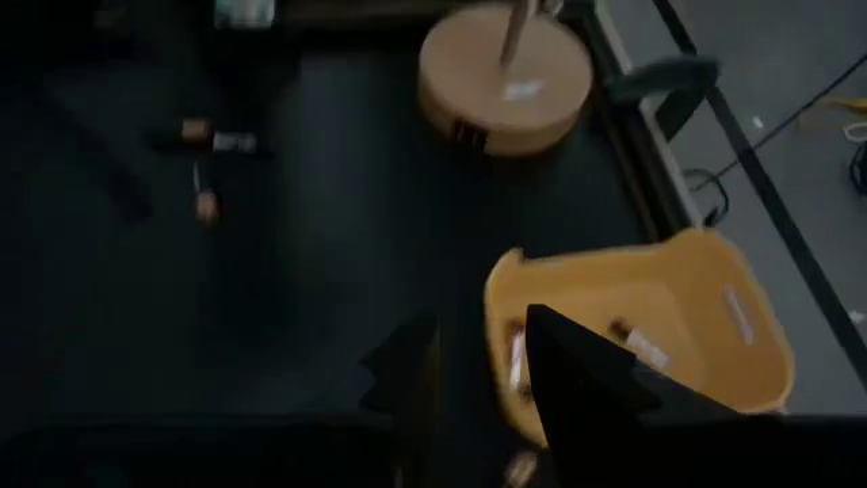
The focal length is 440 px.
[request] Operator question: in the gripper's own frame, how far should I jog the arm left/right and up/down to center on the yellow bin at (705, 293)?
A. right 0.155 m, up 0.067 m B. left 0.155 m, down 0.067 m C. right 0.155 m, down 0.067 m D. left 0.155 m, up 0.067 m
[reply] C
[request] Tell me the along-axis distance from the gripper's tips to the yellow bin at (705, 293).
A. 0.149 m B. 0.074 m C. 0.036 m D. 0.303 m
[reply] A
